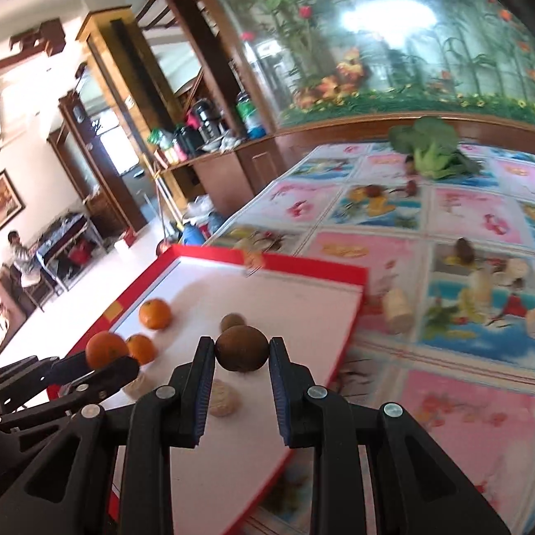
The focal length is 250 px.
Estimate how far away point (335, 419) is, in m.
0.062
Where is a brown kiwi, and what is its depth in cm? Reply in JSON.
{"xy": [243, 348], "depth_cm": 11.5}
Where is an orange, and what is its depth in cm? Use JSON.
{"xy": [156, 316], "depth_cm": 24.7}
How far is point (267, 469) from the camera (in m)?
0.125
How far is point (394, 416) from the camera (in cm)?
6.0
